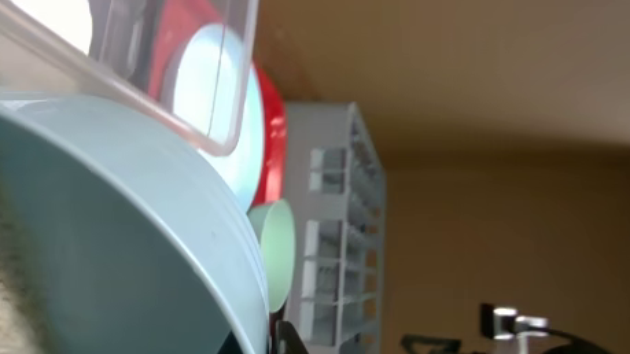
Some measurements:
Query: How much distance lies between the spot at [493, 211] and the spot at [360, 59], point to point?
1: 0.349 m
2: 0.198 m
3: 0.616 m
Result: 3
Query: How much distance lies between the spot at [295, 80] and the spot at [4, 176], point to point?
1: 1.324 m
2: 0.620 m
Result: 2
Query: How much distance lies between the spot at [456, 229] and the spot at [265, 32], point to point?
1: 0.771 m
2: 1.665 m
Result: 1
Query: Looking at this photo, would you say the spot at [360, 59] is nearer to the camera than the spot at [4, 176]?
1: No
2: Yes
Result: 1
